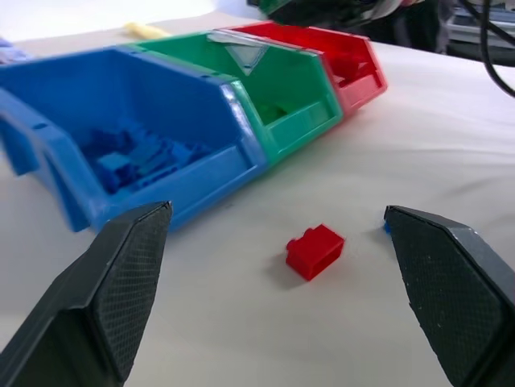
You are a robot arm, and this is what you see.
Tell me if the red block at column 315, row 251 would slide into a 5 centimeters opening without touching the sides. Yes
